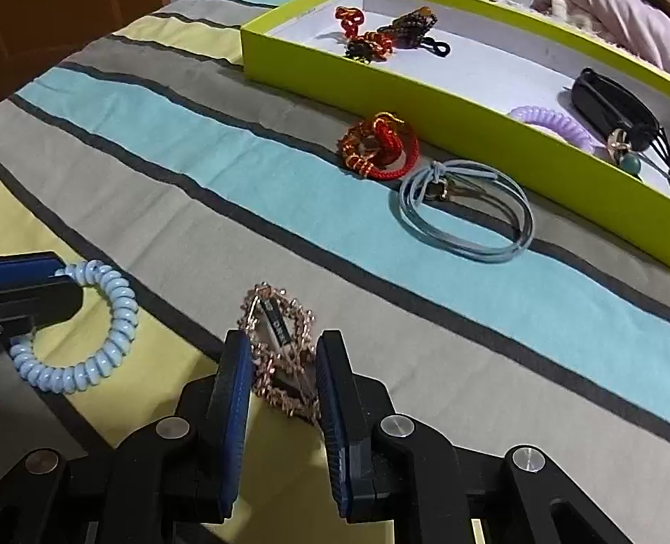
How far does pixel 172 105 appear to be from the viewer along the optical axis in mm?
218

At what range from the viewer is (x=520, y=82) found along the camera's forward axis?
0.24 meters

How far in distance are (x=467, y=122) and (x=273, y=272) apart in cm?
10.6

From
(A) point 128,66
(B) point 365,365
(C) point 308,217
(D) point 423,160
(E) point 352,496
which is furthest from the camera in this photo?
(A) point 128,66

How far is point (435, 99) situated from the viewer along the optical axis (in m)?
0.18

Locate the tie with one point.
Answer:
(108, 328)

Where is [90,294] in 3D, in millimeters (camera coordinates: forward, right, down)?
(146, -93, 10)

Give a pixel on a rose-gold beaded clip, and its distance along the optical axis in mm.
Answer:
[275,328], 140 mm

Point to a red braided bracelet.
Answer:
(378, 148)

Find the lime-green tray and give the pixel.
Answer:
(459, 117)

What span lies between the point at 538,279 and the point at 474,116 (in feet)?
0.24

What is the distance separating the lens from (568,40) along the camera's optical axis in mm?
237

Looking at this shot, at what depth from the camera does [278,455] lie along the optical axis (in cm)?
11.8

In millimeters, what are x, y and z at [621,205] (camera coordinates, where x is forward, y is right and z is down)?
(156, 127, -25)

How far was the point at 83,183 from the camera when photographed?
181 millimetres

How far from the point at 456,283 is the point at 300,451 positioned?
0.264 feet

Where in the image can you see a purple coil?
[549,120]

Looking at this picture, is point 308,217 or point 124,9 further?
point 124,9

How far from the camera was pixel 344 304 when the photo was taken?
0.488ft

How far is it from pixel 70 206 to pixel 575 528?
0.21 metres

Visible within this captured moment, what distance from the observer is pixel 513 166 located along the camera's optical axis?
0.584 ft
